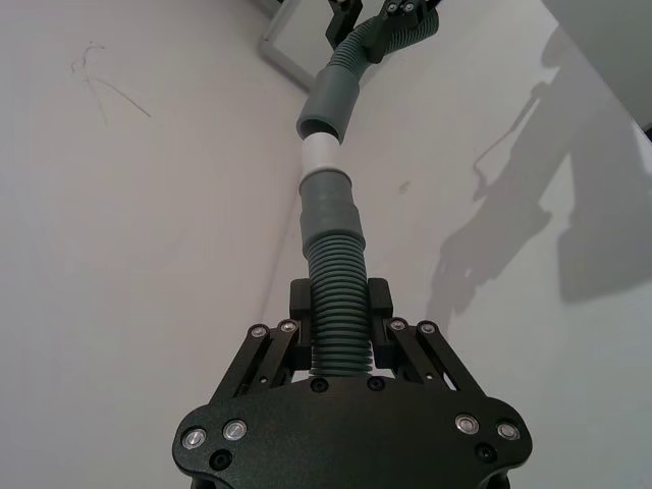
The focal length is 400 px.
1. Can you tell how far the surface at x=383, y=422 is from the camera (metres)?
0.092 m from the camera.
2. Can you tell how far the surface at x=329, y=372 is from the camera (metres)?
0.135 m from the camera.
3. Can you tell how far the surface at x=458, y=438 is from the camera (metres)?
0.088 m from the camera.
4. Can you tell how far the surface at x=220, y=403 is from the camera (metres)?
0.101 m from the camera.
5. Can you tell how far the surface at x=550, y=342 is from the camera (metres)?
0.206 m from the camera.
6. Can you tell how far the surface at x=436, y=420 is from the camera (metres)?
0.092 m from the camera.
